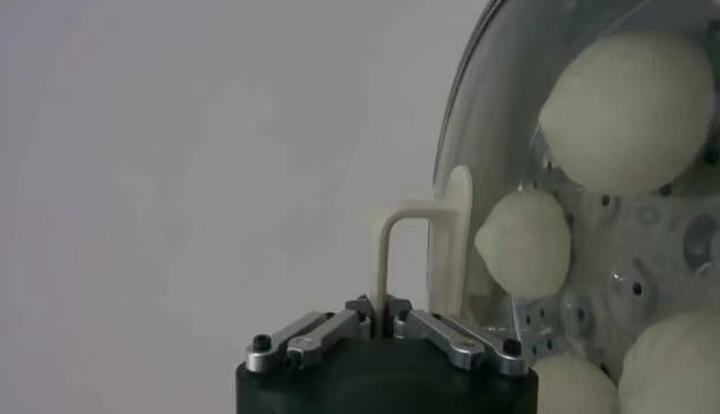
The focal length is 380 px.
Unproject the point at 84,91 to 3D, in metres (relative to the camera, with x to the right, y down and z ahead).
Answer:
(-0.337, -0.141, 0.463)

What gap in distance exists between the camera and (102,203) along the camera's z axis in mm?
496

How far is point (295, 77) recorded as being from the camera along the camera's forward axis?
475mm

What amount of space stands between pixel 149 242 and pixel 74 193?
0.363ft

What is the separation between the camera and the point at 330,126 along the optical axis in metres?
0.492

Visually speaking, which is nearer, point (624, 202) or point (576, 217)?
point (624, 202)

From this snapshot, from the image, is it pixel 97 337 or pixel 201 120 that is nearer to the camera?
pixel 201 120

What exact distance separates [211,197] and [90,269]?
19.7cm

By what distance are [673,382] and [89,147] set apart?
58.6cm

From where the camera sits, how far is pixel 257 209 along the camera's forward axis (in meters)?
0.512

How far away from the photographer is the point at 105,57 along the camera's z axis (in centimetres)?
45.5

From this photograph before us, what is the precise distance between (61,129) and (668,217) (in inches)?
23.80

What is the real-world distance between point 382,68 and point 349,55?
0.044 meters

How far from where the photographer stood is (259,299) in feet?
1.784

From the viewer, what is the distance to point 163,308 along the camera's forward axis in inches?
21.13

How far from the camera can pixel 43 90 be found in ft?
1.508

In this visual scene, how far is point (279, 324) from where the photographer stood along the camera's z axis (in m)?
0.556

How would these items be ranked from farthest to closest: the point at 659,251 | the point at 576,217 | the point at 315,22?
the point at 315,22, the point at 576,217, the point at 659,251

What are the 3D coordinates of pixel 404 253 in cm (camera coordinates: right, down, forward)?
(6.3, 6.5, 53.9)

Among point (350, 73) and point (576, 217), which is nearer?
point (576, 217)

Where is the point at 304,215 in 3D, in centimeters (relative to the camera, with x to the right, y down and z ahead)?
(-7.6, 1.1, 51.7)

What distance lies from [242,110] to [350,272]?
262 mm

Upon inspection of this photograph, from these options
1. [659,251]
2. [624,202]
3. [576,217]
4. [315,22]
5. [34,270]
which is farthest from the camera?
[34,270]
